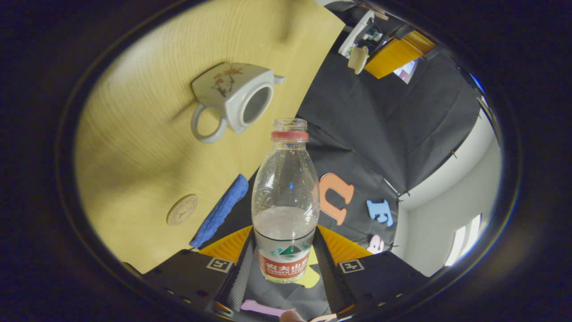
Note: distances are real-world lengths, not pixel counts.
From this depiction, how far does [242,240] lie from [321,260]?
0.223 feet

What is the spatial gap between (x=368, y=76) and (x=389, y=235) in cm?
152.9

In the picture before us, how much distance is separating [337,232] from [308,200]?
0.810 meters

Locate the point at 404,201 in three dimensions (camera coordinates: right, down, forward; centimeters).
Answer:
(144.7, 51.7, 126.5)

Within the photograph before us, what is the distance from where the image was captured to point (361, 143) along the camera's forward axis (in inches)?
41.52

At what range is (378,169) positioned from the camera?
3.854ft

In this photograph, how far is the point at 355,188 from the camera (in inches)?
37.93

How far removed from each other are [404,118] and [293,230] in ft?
4.142

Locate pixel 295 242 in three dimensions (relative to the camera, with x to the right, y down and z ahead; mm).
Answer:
(7, 71, 100)

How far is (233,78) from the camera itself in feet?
0.258

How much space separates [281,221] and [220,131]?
0.087 meters

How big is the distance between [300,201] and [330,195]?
798 mm

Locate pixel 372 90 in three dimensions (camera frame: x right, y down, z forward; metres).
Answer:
(0.614, -0.602, 0.760)

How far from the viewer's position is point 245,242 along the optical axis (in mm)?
99

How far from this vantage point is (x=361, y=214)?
0.878 meters

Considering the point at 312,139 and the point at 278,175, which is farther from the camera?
the point at 312,139

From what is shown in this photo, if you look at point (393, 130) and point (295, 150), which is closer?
point (295, 150)

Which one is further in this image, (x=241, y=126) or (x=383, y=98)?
(x=383, y=98)

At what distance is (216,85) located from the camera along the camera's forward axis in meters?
0.078

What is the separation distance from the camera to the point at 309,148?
3.170 feet

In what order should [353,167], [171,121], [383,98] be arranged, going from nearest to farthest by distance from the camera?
[171,121] → [383,98] → [353,167]

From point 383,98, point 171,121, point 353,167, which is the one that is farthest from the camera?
point 353,167

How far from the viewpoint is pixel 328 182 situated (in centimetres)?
87.7
